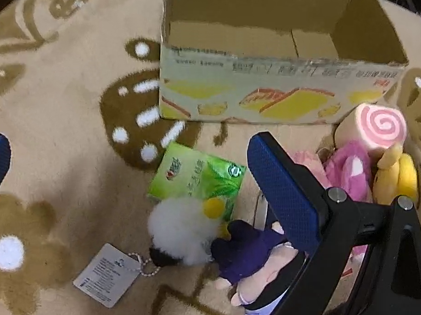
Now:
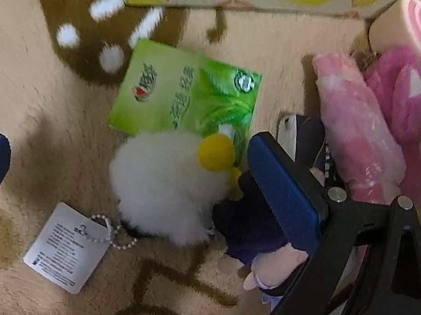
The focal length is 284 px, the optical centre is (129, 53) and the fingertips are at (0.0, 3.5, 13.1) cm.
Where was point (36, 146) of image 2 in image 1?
[93, 204]
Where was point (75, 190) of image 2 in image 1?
[117, 235]
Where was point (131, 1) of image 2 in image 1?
[165, 115]
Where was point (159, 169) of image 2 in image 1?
[179, 215]
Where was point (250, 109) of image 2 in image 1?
[238, 187]
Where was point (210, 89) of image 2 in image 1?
[212, 174]
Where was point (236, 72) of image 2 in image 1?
[229, 164]
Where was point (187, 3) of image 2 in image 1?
[201, 119]
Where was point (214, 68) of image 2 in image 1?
[216, 161]
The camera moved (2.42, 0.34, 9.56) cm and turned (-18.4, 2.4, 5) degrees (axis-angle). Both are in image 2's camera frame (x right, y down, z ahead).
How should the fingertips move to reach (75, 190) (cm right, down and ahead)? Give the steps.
Same point in image 1: (117, 235)
Lens distortion: too large to triangulate
Depth by eye ≈ 15.4 cm
Right of the camera ≈ -3.2 cm
Down from the camera ≈ 8.2 cm
Offset = (right, down, depth) − fingertips = (-3.2, 8.2, 15.4) − (0.0, 3.5, 13.1) = (-3.2, 4.7, 2.3) cm
Between the fingers? no
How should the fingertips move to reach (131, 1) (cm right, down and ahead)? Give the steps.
Same point in image 1: (165, 115)
Lens distortion: small
Corrected for the turn = (165, 115) rotated by (18.4, -2.4, -5) degrees = (154, 20)
Shift in x = 154 − 131 = 23 px
Pixels from centre = 154 − 129 = 25 px
Depth = (focal length × move right − pixels from centre × move ahead) / shift = (284 × 2.42 − 25 × 9.56) / 23 = (687.28 − 239) / 23 = 448.28 / 23 = 19.5 cm
Right of the camera = (x − centre x) × depth / focal length = (131 − 129) × 19.5 / 284 = 0.1 cm
Down from the camera = (y − centre y) × depth / focal length = (1 − 53) × 19.5 / 284 = -3.6 cm
Offset = (right, down, depth) − fingertips = (0.1, -3.6, 19.5) − (0.0, 3.5, 13.1) = (0.1, -7.1, 6.4) cm
Between the fingers? no
